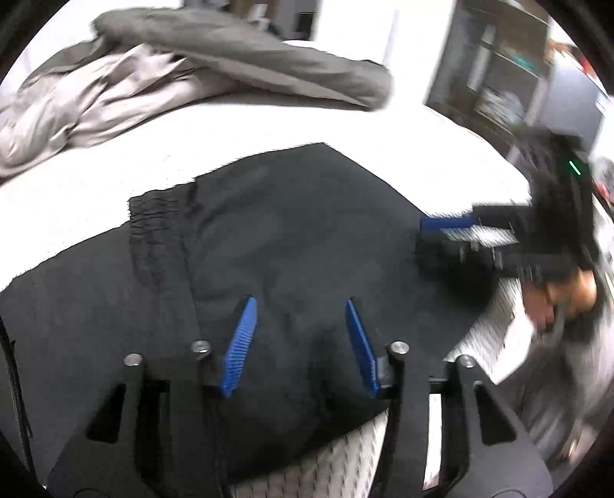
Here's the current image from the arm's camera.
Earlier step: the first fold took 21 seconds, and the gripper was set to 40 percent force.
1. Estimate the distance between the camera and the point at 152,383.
about 2.3 in
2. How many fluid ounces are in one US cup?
There are 8 US fluid ounces in one US cup.
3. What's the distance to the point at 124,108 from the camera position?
about 14.0 in
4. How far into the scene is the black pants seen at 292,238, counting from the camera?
about 7.8 in
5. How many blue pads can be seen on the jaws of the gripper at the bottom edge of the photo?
Two blue pads can be seen on those jaws.
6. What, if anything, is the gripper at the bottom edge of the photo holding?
Nothing; its jaws are open
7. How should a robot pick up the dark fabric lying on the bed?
Pinch a fold or edge of the cloth firmly and lift it slowly so it doesn't slip or bunch up.
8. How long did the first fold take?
The first fold took 21 seconds.
